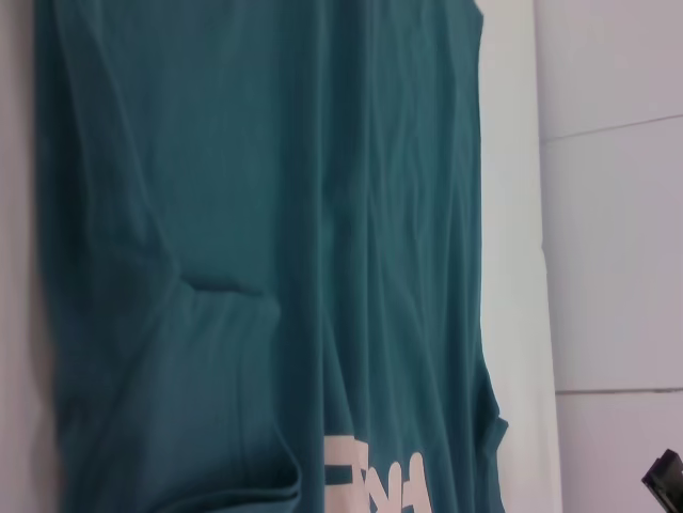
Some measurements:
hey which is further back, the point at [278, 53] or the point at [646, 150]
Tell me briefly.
I'd go with the point at [646, 150].
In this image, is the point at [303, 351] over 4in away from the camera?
Yes
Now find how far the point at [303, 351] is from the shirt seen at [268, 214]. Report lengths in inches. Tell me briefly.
Around 2.3in.
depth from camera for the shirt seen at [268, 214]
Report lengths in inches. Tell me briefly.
Approximately 10.5in.
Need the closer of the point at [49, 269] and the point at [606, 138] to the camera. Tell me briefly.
It looks like the point at [49, 269] is nearer.
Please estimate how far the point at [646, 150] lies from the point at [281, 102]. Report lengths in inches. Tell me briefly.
approx 31.7in
